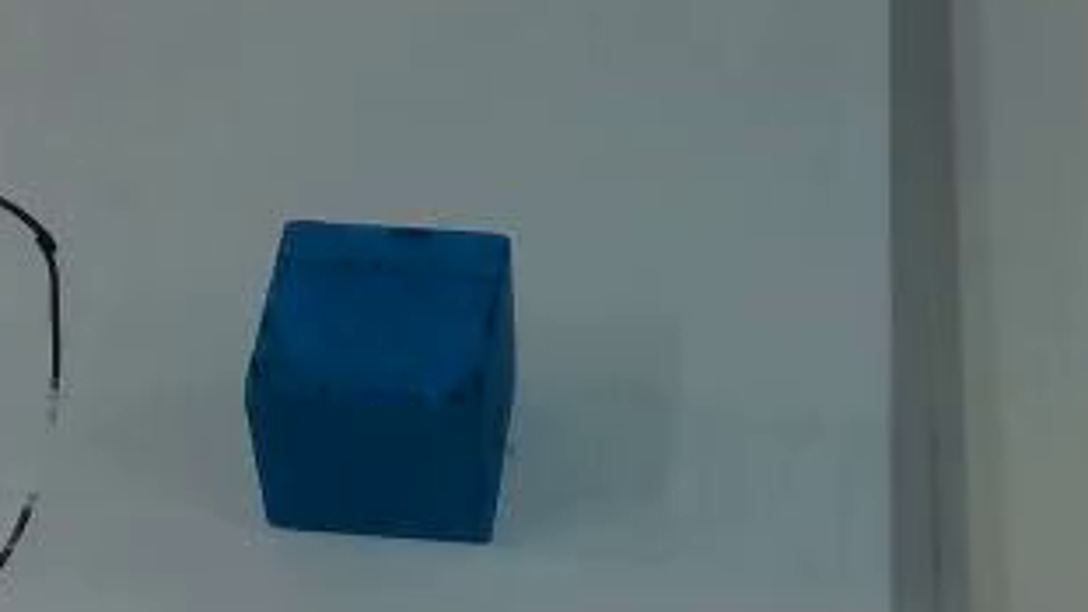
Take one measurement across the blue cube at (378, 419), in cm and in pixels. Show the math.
Physical size ≈ 6.8 cm
Opposite edges: (370, 536), (392, 229)
Size in the image = √((392 - 370)² + (536 - 229)²) = 308 px
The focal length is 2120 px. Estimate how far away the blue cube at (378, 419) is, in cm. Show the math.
Depth = focal length × physical size / size in the image = 2120 × 6.8 / 308 = 46.8 cm
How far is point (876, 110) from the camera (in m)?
0.56
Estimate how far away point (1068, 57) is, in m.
0.57
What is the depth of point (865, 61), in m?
0.57
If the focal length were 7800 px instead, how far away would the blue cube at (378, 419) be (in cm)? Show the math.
Depth = focal length × physical size / size in the image = 7800 × 6.8 / 308 = 172.2 cm
